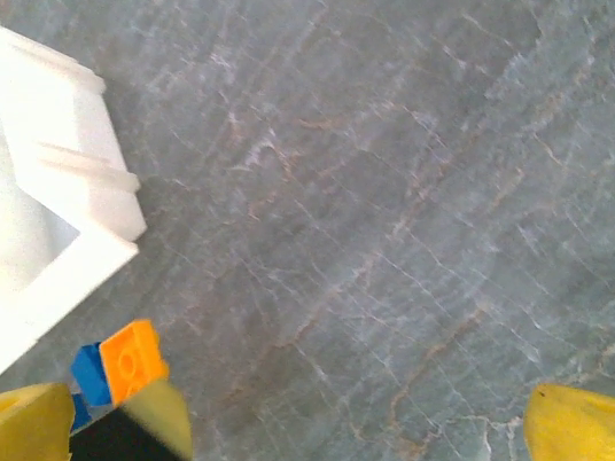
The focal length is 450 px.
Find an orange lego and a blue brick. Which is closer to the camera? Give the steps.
Orange lego: pixel (134, 364), depth ≈ 20.6 cm
Blue brick: pixel (88, 372), depth ≈ 26.2 cm
Comparison: 20.6 < 26.2
Closer to the camera: orange lego
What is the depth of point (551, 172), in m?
0.17
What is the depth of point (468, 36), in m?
0.19
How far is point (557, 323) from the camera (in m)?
0.16
